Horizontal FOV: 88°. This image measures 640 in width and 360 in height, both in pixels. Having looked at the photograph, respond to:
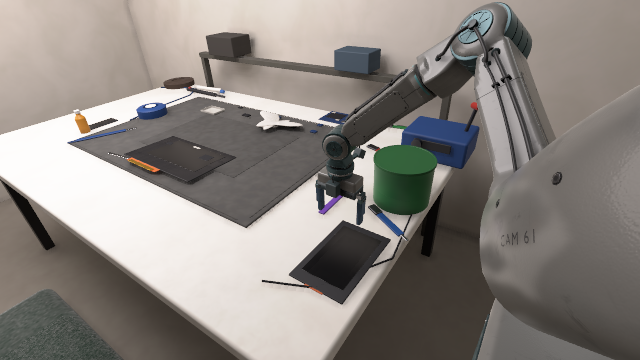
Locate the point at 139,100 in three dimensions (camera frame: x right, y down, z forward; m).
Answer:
(-1.279, -0.563, 2.369)

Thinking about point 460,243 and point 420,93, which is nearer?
point 420,93

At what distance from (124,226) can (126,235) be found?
5.7cm

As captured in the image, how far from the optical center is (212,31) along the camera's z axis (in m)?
2.61

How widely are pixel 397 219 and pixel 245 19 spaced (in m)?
1.94

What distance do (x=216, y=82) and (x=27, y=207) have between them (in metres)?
1.58

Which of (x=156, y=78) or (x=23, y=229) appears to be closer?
(x=23, y=229)

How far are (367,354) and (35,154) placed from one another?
6.206 ft

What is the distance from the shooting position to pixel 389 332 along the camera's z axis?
160.0 centimetres

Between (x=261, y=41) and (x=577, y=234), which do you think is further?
(x=261, y=41)

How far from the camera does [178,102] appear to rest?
7.541 ft

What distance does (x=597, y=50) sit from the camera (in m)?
1.40

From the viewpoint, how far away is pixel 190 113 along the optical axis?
207.5cm

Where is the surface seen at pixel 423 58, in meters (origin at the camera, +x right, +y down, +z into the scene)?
(0.190, -0.223, 0.615)

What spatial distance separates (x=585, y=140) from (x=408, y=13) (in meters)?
1.91

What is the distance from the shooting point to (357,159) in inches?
59.50

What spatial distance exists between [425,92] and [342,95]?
164.1 cm

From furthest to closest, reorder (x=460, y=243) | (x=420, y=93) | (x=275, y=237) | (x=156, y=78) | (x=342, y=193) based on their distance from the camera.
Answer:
1. (x=156, y=78)
2. (x=460, y=243)
3. (x=275, y=237)
4. (x=342, y=193)
5. (x=420, y=93)

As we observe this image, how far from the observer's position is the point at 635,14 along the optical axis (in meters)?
1.29

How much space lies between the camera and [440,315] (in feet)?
5.47

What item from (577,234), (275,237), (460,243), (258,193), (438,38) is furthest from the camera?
(460,243)

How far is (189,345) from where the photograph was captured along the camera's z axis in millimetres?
1582

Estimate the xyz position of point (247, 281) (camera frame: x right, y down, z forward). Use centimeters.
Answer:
(-20.2, 28.3, 93.4)
